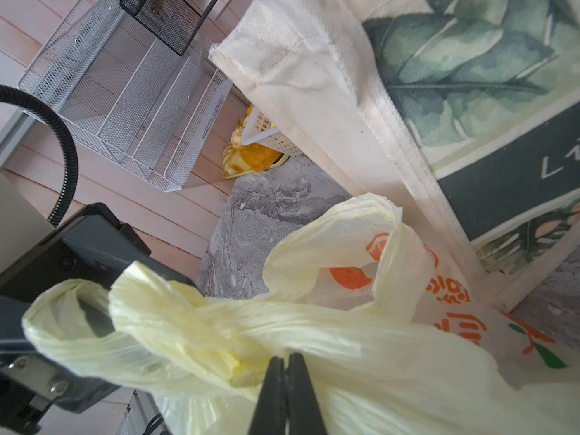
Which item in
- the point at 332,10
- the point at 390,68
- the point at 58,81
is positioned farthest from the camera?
the point at 58,81

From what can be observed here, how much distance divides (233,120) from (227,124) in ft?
0.068

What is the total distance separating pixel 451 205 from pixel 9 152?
709 mm

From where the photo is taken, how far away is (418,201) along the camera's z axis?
15.3 centimetres

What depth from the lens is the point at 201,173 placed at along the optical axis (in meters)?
0.750

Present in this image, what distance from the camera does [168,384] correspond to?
0.330 ft

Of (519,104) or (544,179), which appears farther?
(544,179)

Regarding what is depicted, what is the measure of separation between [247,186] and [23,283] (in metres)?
0.558

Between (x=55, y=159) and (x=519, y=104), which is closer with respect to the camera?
(x=519, y=104)

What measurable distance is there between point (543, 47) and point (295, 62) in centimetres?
11.1

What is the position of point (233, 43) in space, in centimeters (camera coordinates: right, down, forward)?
(-3.3, -9.6, 16.0)

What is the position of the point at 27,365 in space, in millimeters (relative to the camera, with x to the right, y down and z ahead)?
(-115, 61, 119)

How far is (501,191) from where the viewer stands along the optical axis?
15.1 cm

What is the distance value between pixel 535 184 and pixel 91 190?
0.728 m

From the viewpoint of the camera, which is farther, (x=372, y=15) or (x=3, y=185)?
(x=3, y=185)

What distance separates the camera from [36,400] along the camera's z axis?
13.7 centimetres

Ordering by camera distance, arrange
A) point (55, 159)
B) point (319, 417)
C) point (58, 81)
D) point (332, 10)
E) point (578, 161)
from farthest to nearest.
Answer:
point (55, 159), point (58, 81), point (578, 161), point (332, 10), point (319, 417)

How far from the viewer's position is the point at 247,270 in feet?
1.691

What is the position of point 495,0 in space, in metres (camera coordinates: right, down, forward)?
(0.074, -0.073, 0.100)

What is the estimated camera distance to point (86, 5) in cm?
49.8

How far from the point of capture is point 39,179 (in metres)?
0.548

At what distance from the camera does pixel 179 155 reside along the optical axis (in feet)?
2.023

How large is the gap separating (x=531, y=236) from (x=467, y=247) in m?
0.043
